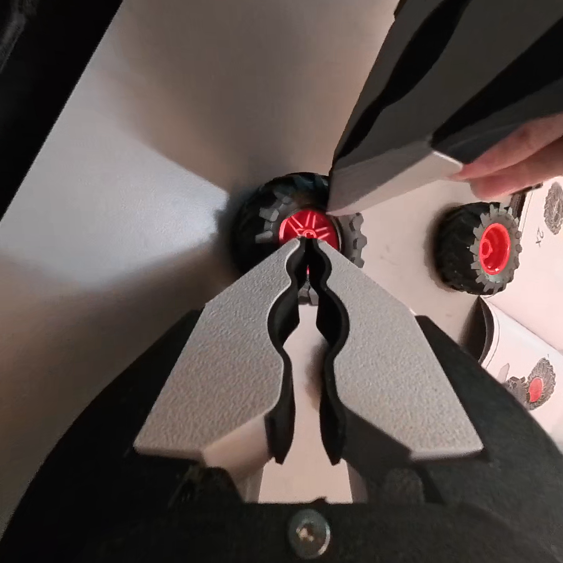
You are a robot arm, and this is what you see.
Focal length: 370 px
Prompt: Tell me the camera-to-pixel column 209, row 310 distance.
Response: about 0.098 m

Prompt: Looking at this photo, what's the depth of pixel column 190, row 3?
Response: about 0.141 m

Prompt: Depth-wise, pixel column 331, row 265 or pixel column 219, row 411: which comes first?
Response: pixel column 219, row 411

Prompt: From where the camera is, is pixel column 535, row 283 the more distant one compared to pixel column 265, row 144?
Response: yes

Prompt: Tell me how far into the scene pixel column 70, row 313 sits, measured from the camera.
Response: about 0.135 m

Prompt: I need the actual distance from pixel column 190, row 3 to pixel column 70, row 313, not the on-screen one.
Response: about 0.123 m

